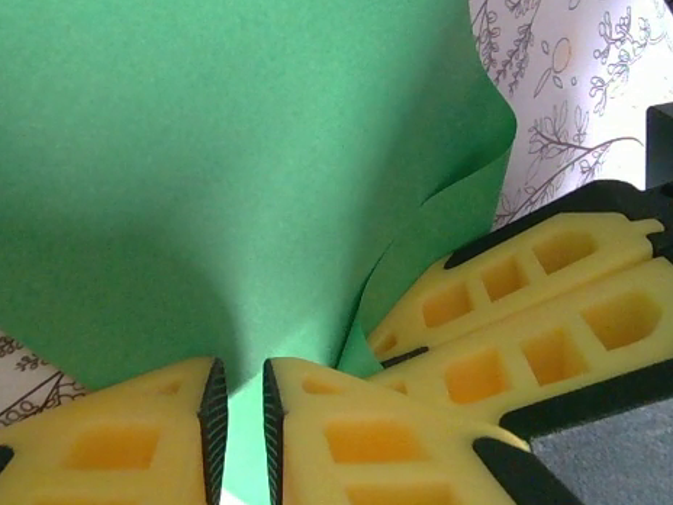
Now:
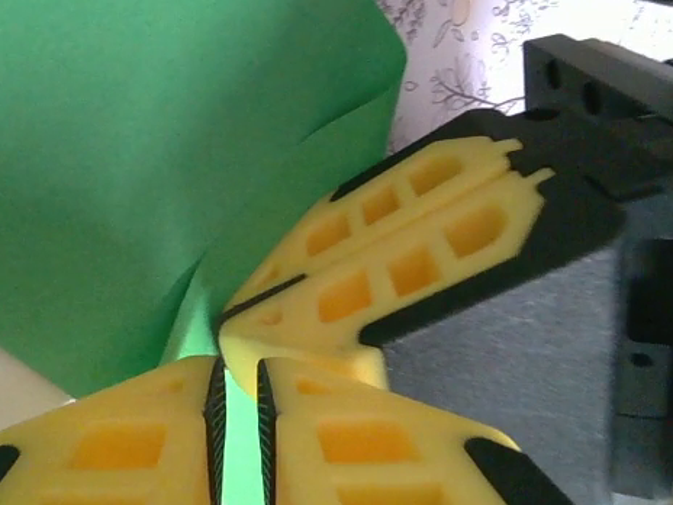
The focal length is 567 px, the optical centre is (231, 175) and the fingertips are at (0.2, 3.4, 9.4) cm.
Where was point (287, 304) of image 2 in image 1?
[411, 376]
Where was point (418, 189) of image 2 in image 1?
[546, 265]
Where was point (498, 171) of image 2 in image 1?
[640, 255]
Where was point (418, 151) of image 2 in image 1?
[541, 222]
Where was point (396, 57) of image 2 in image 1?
[507, 123]
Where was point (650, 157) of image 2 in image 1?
out of view
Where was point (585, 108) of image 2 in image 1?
out of view
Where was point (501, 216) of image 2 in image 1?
[652, 308]
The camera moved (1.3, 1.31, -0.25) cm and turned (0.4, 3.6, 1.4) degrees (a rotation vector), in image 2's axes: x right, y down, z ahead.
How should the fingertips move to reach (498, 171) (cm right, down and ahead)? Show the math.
Match in image 1: (640, 255)
Lens distortion: small
With the camera's turn undone = (640, 255) rotated by (-0.4, -3.6, -1.4) degrees = (590, 246)
Shift in x = 590 − 498 = 92 px
Pixels from centre = 590 − 231 = 359 px
Depth = (focal length × move right − pixels from centre × move ahead) / shift = (567 × 1.3 − 359 × (-0.25)) / 92 = (737.1 − (-89.75)) / 92 = 826.85 / 92 = 9.0 cm
Right of the camera = (x − centre x) × depth / focal length = (498 − 231) × 9.0 / 567 = 4.2 cm
Down from the camera = (y − centre y) × depth / focal length = (171 − 175) × 9.0 / 567 = -0.1 cm
From the fingertips = (right, down, depth) − fingertips = (4.2, -0.1, 9.0) − (0.2, 3.4, 9.4) = (4.0, -3.5, -0.4) cm
Between the fingers? no
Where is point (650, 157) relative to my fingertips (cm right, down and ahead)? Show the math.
Match in image 1: out of view, so can't triangulate
Depth ≈ 7.8 cm
Right of the camera = (x − centre x) × depth / focal length = (650 − 231) × 7.8 / 567 = 5.8 cm
Down from the camera = (y − centre y) × depth / focal length = (157 − 175) × 7.8 / 567 = -0.2 cm
From the fingertips = (right, down, depth) − fingertips = (5.8, -0.2, 7.8) − (0.2, 3.4, 9.4) = (5.6, -3.6, -1.6) cm
Between the fingers? no
